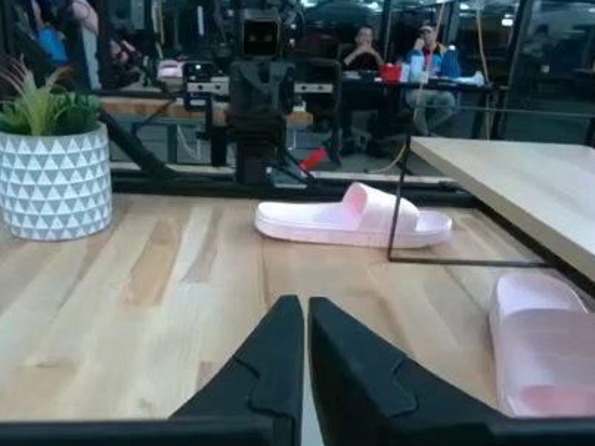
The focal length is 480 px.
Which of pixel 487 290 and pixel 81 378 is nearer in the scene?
pixel 81 378

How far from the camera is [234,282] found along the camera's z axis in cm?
48.9

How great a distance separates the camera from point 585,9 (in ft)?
14.24

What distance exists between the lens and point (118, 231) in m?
0.59

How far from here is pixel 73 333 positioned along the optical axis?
383 millimetres

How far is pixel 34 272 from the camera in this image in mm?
473

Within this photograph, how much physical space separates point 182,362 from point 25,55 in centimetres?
48.4

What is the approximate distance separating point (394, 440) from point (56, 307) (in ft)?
1.40

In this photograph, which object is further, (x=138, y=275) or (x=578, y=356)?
(x=138, y=275)

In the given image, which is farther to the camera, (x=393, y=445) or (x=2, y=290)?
(x=2, y=290)

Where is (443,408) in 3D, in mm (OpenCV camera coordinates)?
(19, 24, 62)

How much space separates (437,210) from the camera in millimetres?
777

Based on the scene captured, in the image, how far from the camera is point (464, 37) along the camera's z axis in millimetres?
4472

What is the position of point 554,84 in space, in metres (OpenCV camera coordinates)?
(2.297, -1.237, 4.466)

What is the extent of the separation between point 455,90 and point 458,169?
13.807ft

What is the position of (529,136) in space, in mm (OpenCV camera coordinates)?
(2200, -821, 4730)

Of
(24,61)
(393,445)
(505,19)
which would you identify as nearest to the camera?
(393,445)

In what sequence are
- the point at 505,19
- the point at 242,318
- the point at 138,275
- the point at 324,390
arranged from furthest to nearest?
the point at 505,19, the point at 138,275, the point at 242,318, the point at 324,390

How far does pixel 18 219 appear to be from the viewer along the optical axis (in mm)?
538

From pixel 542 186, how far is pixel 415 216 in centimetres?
24.0

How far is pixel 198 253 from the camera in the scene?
55.3 centimetres

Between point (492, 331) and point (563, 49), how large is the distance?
4.81 meters

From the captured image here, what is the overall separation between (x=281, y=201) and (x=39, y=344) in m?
0.45
